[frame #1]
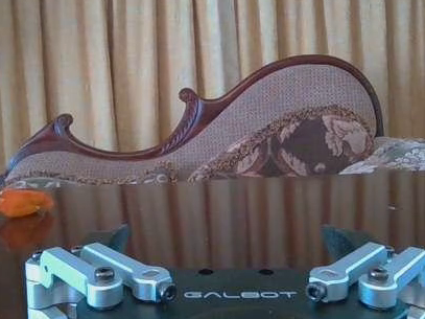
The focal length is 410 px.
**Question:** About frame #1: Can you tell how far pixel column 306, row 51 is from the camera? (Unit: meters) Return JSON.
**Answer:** {"estimate_m": 2.24}

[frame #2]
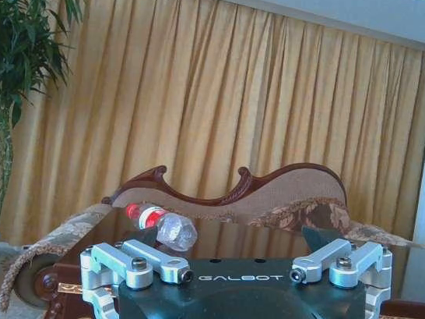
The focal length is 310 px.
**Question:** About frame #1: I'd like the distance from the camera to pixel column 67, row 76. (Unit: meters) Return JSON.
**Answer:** {"estimate_m": 2.31}

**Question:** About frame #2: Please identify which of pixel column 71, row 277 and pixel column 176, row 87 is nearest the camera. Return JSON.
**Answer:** {"estimate": "pixel column 71, row 277"}

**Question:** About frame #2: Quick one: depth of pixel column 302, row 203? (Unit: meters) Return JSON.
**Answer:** {"estimate_m": 1.93}

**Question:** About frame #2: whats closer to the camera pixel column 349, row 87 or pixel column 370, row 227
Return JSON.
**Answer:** {"estimate": "pixel column 370, row 227"}

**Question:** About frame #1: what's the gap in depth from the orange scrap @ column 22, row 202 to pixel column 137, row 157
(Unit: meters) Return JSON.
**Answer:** {"estimate_m": 1.31}

